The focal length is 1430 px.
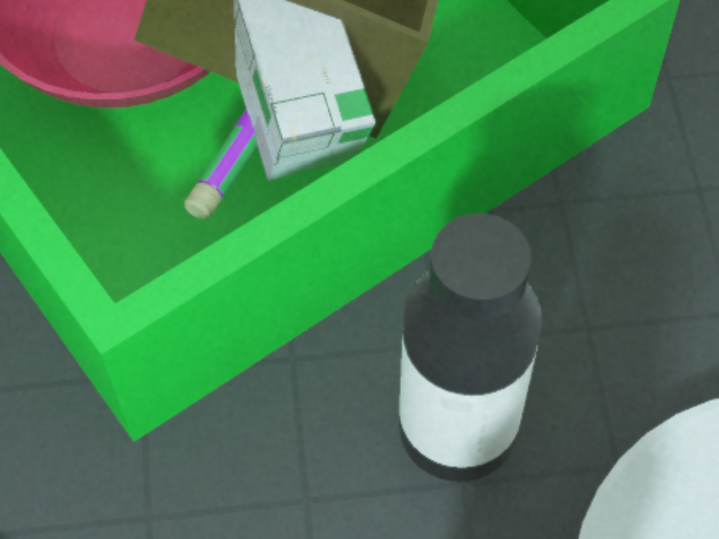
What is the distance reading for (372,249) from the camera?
546mm

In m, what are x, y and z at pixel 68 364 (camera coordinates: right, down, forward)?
(-0.113, 0.037, 0.555)

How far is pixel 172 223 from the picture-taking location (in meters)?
0.583

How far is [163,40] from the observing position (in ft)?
1.780

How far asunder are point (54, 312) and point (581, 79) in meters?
0.218

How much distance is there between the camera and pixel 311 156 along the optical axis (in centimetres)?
52.7

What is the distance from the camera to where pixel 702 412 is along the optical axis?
1.699 ft

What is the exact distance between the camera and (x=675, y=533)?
513 millimetres

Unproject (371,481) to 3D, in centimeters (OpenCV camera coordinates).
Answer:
(0.4, 7.9, 53.1)

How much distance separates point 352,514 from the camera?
525 mm

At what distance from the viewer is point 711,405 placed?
0.519m
